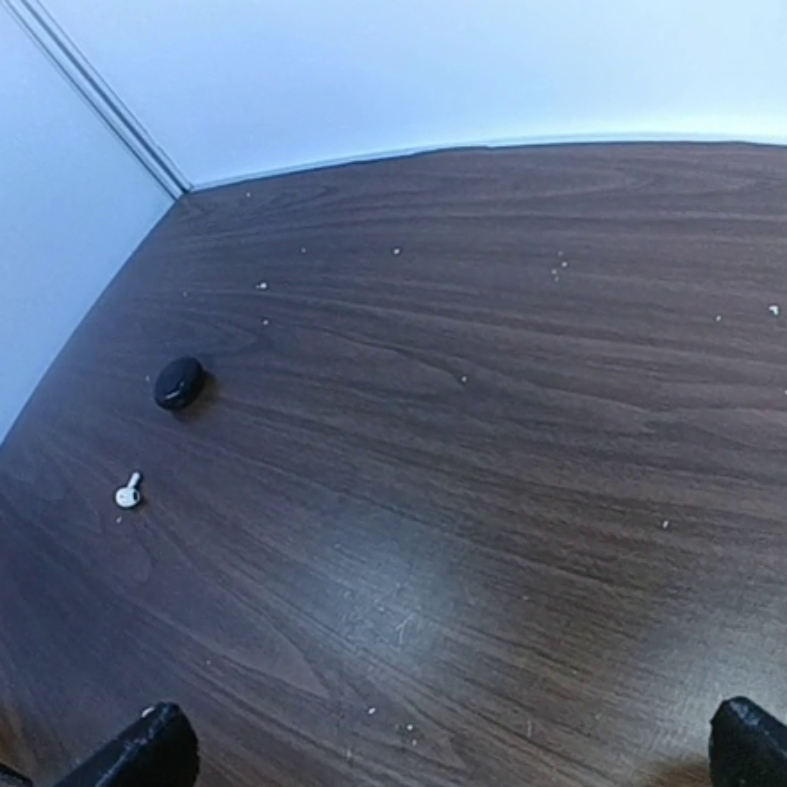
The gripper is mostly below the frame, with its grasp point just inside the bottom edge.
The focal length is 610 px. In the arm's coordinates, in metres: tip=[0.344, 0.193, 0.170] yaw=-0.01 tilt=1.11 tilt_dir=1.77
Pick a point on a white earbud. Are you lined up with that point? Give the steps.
White earbud: at (127, 495)
Where the gripper would land if it went straight down: (613, 781)
Gap right in the image ≈ -0.335 m
Gap up in the image ≈ 0.206 m
Image right, in the arm's axes = (cos(yaw), sin(yaw)) = (cos(-0.01), sin(-0.01)) = (1.000, -0.010)
Image up, in the arm's axes = (-sin(yaw), cos(yaw)) = (0.010, 1.000)
Move = gap right × image right + gap up × image up = -0.335 × (1.000, -0.010) + 0.206 × (0.010, 1.000) = (-0.333, 0.209) m
Goal = tip + move = (0.344, 0.193) + (-0.333, 0.209) = (0.011, 0.402) m
Distance to move = √((-0.333)² + 0.209²) = 0.393 m
Lined up (within 0.02 m)? 0.393 ≥ 0.02, so no
